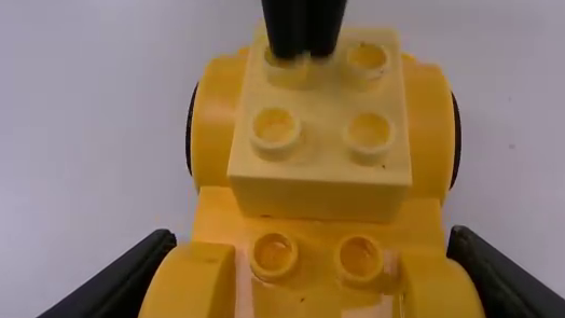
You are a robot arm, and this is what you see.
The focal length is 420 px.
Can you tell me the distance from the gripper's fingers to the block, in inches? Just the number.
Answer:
1.3
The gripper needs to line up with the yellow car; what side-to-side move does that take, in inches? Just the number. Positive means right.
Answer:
-0.8
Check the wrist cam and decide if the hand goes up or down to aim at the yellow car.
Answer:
up
